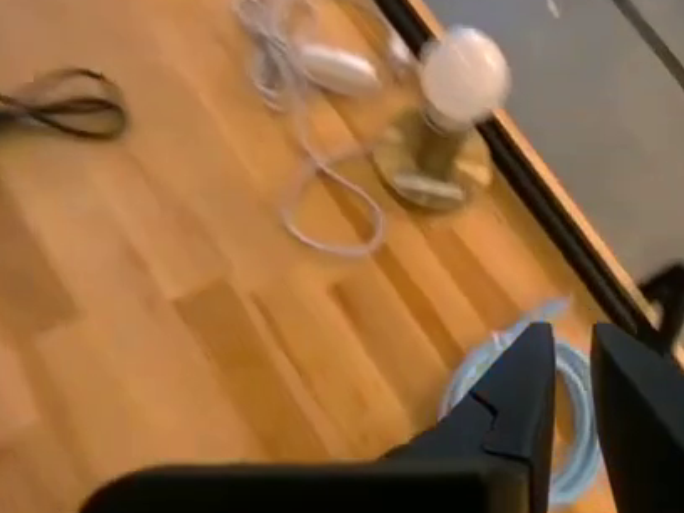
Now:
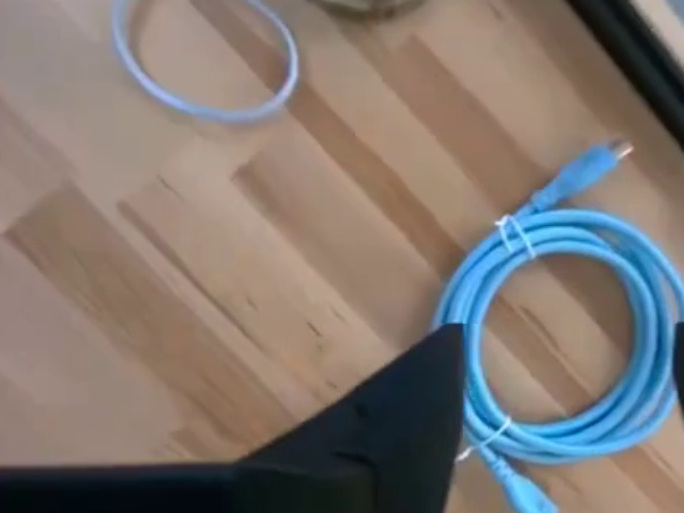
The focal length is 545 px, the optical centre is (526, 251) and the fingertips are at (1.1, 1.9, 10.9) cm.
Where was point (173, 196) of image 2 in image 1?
[287, 293]
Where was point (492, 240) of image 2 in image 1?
[486, 347]
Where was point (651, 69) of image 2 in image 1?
[585, 259]
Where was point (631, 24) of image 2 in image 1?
[573, 233]
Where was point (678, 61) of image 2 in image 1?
[600, 256]
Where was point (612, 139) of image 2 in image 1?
[561, 298]
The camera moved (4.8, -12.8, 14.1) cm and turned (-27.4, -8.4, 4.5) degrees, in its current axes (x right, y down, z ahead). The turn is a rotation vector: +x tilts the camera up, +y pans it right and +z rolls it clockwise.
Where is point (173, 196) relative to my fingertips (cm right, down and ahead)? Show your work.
Same point in image 1: (287, 293)
Lens distortion: small
Without the rotation = (287, 293) rotated by (27.4, 8.4, -4.5) degrees = (358, 41)
Disparity in x = 358 - 173 = 185 px
Pixels from centre = 358 - 526 = -168 px
Depth = (focal length · move right - pixels from centre · move ahead) / disparity = (545 · 4.8 - (-168) · 14.1) / 185 = (2616 - (-2368.8)) / 185 = 4984.8 / 185 = 26.9 cm
Right of the camera ≈ -17.6 cm
Down from the camera ≈ -2.7 cm
Offset = (right, down, depth) - fingertips = (-17.6, -2.7, 26.9) - (1.1, 1.9, 10.9) = (-18.7, -4.6, 16.0) cm
Between the fingers? no
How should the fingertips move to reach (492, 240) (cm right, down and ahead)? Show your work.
Same point in image 1: (486, 347)
Lens distortion: small
Without the rotation = (486, 347) rotated by (27.4, 8.4, -4.5) degrees = (565, 80)
Disparity in y = 80 - 240 = -160 px
Pixels from centre = 80 - 251 = -171 px
Depth = (focal length · move down - pixels from centre · move ahead) / disparity = (545 · (-12.8) - (-171) · 14.1) / (-160) = (-6976 - (-2411.1)) / (-160) = -4564.9 / (-160) = 28.5 cm
Right of the camera = (x - centre x) · depth / focal length = (492 - 526) · 28.5 / 545 = -1.8 cm
Down from the camera = (y - centre y) · depth / focal length = (240 - 251) · 28.5 / 545 = -0.6 cm
Offset = (right, down, depth) - fingertips = (-1.8, -0.6, 28.5) - (1.1, 1.9, 10.9) = (-2.9, -2.5, 17.6) cm
Between the fingers? no
